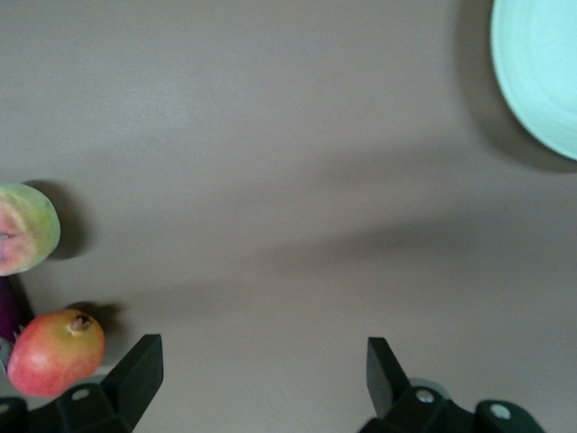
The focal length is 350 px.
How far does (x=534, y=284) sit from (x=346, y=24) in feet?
0.964

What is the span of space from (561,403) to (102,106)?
54.1 centimetres

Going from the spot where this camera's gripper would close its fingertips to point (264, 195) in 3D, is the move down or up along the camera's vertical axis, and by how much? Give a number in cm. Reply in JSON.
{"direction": "up", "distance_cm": 8.1}

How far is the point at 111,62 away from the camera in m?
0.306

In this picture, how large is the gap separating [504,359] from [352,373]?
15.4 cm

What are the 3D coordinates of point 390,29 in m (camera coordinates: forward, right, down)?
(0.284, 0.082, -0.155)

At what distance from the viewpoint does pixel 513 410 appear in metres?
0.094

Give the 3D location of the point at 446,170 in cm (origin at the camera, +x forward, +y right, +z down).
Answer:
(30.9, 13.9, -4.2)

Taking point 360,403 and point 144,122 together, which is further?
point 360,403

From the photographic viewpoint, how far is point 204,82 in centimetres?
30.5

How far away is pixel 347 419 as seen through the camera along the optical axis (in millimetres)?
384

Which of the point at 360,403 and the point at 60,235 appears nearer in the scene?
the point at 60,235

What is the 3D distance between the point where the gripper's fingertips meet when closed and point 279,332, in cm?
20.7

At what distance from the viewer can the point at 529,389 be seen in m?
0.358

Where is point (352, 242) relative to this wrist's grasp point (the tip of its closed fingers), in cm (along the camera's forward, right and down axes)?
(16.8, 6.9, -3.7)

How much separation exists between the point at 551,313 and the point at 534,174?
0.460ft

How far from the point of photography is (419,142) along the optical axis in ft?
1.001

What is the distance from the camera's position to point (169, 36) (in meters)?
0.298

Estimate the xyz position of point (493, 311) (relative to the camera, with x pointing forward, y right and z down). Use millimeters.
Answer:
(339, 199, 92)

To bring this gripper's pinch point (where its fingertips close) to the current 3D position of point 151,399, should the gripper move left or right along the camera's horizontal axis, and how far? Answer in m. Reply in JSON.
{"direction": "left", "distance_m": 0.046}

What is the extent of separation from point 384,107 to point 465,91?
68 millimetres

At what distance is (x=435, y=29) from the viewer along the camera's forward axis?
11.09 inches

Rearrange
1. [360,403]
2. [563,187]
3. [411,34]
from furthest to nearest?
[360,403]
[563,187]
[411,34]

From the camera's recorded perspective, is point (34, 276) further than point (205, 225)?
Yes

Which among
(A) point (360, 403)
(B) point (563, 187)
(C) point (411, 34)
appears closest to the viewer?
(C) point (411, 34)

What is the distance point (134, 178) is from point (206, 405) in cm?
26.3

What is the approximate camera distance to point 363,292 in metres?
0.344
